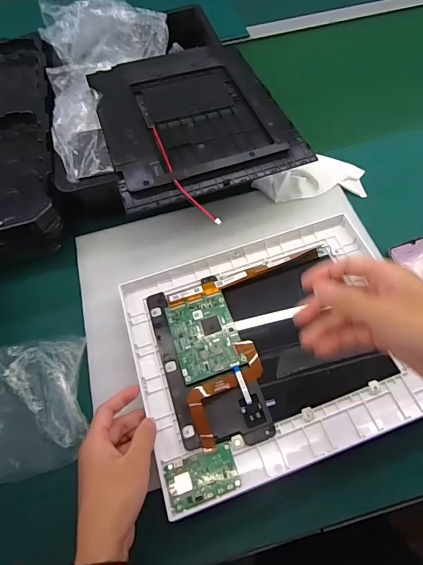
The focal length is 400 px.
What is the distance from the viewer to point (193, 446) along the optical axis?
15.95 inches

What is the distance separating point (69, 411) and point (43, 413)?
26 mm

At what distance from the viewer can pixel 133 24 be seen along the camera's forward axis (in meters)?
0.675

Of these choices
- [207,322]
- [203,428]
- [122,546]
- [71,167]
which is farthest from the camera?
[71,167]

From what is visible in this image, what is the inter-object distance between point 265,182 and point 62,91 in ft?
1.081

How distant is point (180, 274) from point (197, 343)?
0.095 m

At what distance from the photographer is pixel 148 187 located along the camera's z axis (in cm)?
47.8

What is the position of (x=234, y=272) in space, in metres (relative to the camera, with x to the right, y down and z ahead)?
(0.031, -0.014, 0.505)

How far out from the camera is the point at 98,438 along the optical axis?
1.203 ft

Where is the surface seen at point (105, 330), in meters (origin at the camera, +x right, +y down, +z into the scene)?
(-0.125, 0.055, 0.497)

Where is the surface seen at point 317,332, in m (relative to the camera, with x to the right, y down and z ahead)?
(0.084, 0.038, 0.315)

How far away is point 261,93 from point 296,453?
1.522 ft

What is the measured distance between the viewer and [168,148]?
0.507 m

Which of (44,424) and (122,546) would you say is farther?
(44,424)

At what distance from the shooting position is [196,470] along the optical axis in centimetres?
39.2

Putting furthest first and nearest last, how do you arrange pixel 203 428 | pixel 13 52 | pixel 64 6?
pixel 13 52
pixel 64 6
pixel 203 428

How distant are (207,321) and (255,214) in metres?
0.179

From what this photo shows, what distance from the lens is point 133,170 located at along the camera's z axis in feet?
1.604

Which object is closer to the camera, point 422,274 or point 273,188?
point 422,274

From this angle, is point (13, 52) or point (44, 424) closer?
point (44, 424)

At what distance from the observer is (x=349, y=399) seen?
16.22 inches

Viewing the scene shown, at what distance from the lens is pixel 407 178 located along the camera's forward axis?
1.993ft

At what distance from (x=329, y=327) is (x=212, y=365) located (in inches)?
6.39
